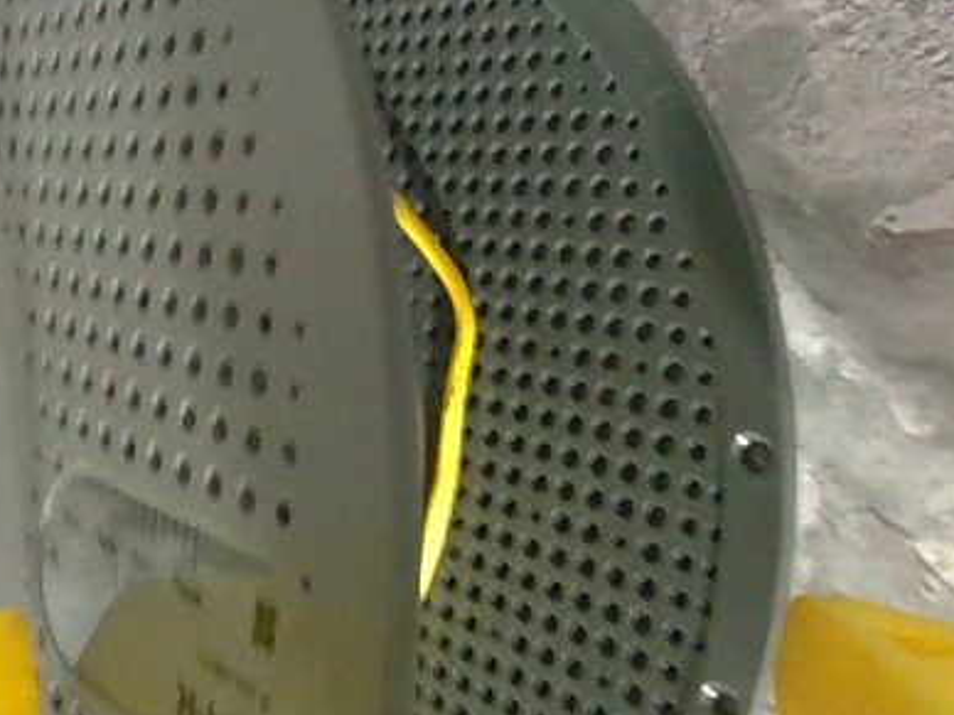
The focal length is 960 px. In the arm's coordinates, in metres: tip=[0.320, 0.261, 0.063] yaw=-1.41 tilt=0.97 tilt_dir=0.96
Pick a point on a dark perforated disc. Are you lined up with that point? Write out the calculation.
Dark perforated disc: at (603, 595)
Going straight down, the gripper lands at: (652, 600)
Gap right in the picture ~ -0.008 m
Gap up in the picture ~ 0.000 m
Picture right, in the arm's axes = (cos(yaw), sin(yaw)) = (cos(-1.41), sin(-1.41)) = (0.160, -0.987)
Picture up, in the arm's axes = (-sin(yaw), cos(yaw)) = (0.987, 0.160)
Move = gap right * picture right + gap up * picture up = -0.008 * (0.160, -0.987) + 0.000 * (0.987, 0.160) = (-0.001, 0.008) m
Target = tip + move = (0.320, 0.261) + (-0.001, 0.008) = (0.319, 0.269) m
Distance to move = sqrt((-0.001)**2 + 0.008**2) = 0.008 m
Lined up (within 0.02 m)? 0.008 < 0.02, so yes
